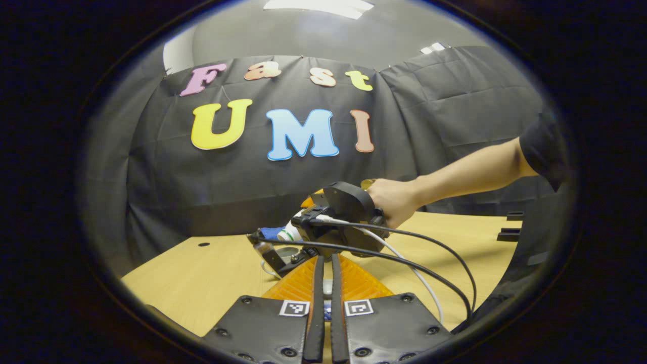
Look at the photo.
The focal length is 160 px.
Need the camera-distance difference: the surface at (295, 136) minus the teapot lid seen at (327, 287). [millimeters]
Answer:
713mm.
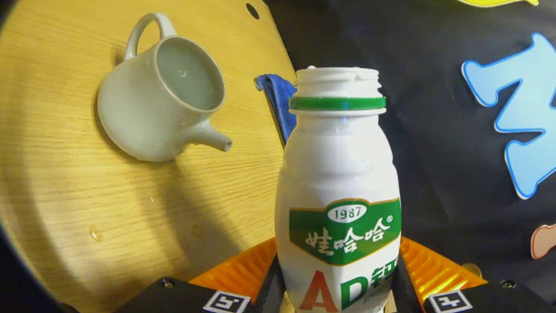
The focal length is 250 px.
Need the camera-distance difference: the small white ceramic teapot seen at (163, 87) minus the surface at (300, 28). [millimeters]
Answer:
-420mm.
